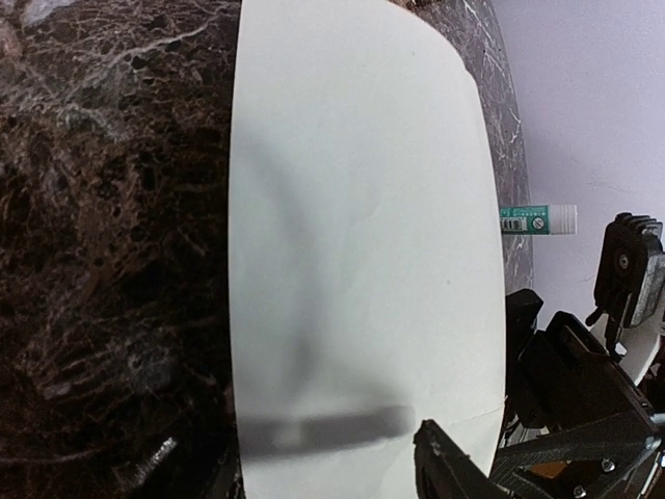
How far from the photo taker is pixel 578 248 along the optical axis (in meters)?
0.624

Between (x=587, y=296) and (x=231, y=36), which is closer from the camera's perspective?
(x=231, y=36)

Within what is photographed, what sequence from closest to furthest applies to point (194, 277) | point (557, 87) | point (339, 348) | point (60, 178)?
point (60, 178) < point (194, 277) < point (339, 348) < point (557, 87)

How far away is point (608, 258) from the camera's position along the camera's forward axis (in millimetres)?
145

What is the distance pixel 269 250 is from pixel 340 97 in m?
0.066

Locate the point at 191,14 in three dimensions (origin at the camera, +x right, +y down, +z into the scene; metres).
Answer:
(-0.039, -0.070, 0.085)

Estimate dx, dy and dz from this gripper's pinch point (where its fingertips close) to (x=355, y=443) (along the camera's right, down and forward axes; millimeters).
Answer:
(8, 11, 16)

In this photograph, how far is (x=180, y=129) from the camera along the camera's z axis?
8.6 centimetres

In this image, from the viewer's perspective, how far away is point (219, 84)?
0.095 m

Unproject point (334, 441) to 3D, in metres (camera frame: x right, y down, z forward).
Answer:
(0.003, 0.063, 0.107)

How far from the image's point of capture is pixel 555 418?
16.8 centimetres

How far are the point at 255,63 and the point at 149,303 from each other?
0.262ft

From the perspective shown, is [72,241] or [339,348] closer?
[72,241]

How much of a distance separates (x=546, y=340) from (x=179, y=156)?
0.763 ft

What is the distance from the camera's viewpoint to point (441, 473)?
0.070 meters

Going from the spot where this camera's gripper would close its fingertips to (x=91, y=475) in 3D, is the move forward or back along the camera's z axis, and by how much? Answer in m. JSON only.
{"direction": "back", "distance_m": 0.029}

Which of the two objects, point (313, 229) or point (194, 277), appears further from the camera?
point (313, 229)

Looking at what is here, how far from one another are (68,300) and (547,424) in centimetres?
24.3

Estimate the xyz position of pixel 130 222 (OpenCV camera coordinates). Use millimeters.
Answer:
(-46, -7, 77)

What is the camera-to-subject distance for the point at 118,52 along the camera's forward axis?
0.070 metres

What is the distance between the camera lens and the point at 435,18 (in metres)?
0.242

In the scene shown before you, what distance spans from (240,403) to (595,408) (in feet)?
0.591

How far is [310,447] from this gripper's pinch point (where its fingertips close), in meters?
0.017

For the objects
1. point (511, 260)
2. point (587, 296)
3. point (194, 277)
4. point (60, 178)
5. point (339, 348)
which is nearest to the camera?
point (60, 178)

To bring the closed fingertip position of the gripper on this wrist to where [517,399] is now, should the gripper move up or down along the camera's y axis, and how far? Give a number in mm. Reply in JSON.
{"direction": "down", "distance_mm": 45}

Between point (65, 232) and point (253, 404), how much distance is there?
0.071 m

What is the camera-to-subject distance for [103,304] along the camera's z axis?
7.1 cm
